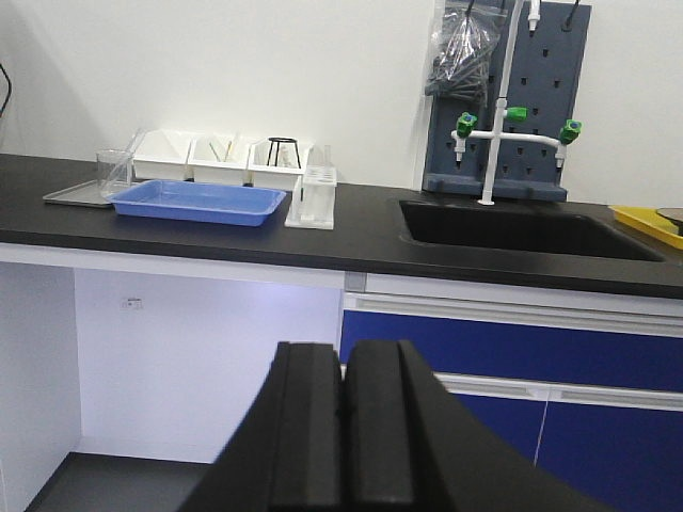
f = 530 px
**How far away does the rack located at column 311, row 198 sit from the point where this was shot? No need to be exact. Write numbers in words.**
one hundred seven centimetres

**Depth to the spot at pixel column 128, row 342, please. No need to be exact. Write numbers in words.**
one hundred thirty-six centimetres

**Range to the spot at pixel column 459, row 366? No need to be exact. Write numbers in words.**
ninety-six centimetres

